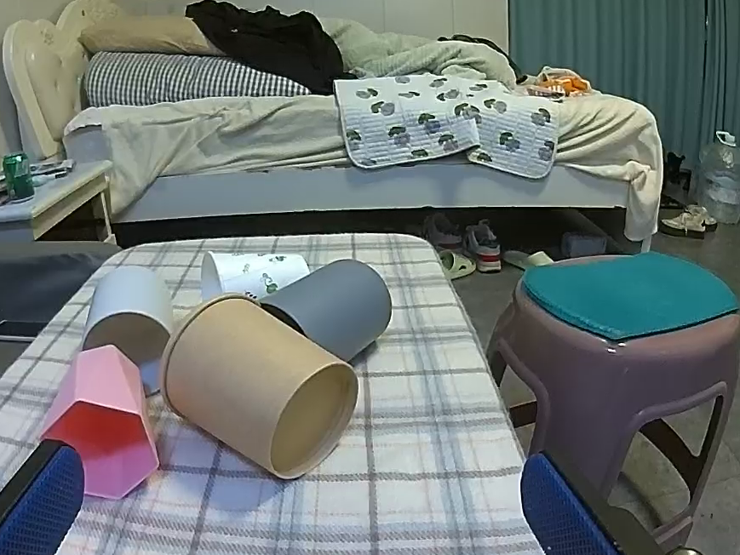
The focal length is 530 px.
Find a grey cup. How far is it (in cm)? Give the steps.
Pixel: (341, 304)
Edge pixels: (302, 278), (383, 332)
Span in pixels = sqrt((383 - 302)^2 + (332 - 278)^2) = 97 px
Physical span: about 7.3 cm
Depth = focal length * physical span / span in pixels = 530 * 7.3 / 97 = 39.9 cm
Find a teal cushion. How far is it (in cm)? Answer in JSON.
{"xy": [648, 293], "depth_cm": 55.2}
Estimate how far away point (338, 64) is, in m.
1.75
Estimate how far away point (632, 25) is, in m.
2.57
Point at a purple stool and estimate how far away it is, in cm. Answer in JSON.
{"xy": [596, 389], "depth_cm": 48.7}
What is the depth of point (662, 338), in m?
0.48
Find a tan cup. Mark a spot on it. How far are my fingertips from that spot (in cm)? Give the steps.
Where the fingertips would meet: pixel (309, 439), depth: about 12.9 cm
Tan cup: pixel (237, 369), depth: about 27.9 cm
Forward = object depth - fingertip depth = 27.9 - 12.9 = 15.0 cm
Right of the fingertips: about -3.7 cm
Down from the fingertips: about 0.4 cm
Total distance = sqrt(forward^2 + right^2 + down^2) = sqrt(15.0^2 + (-3.7)^2 + 0.4^2) = 15.5 cm
